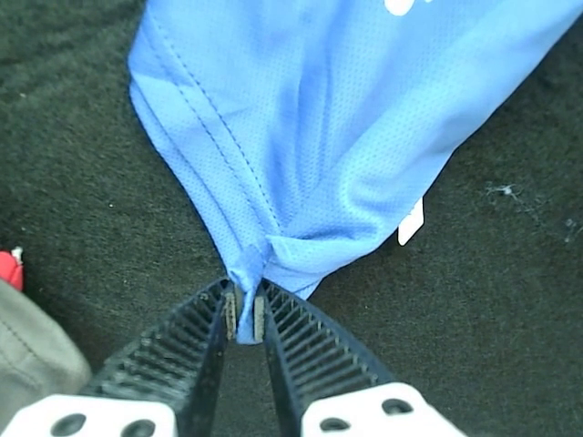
**Question:** Report the depth value at the spot at pixel x=492, y=361. [cm] No need to be exact.
**Answer:** 16 cm

**Question:** Give me the range from the camera to the spot at pixel x=30, y=49. [cm] No need to be exact.
**Answer:** 17 cm

**Question:** Looking at this photo, what's the depth of the spot at pixel x=449, y=412? [cm] No need to be exact.
**Answer:** 17 cm

**Question:** Is the spot at pixel x=253, y=160 less than 27 cm away from where the picture was taken? Reply YES or NO.
**Answer:** YES

**Question:** is the spot at pixel x=181, y=318 more distant from the lens than the spot at pixel x=364, y=13
Reply YES or NO.
**Answer:** NO

